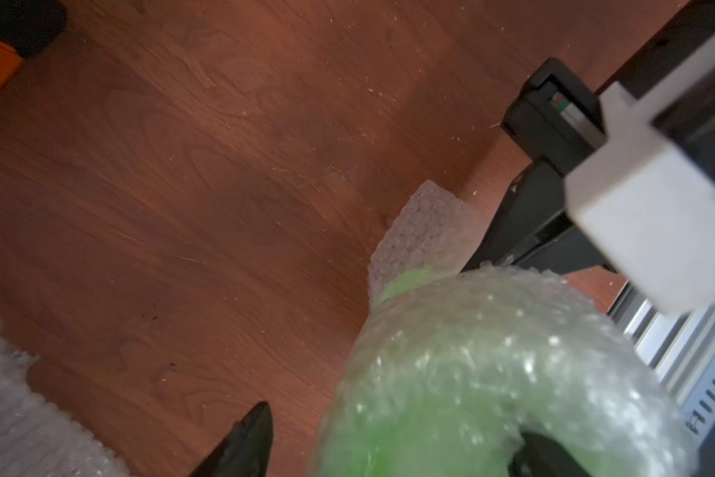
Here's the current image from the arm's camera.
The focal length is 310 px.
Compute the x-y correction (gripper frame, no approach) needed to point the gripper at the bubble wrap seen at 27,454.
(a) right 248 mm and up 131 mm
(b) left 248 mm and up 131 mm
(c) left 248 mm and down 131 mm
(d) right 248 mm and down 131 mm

(c)

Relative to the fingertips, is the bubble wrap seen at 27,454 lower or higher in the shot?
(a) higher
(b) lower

(b)

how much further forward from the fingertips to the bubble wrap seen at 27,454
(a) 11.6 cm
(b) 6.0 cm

(b)

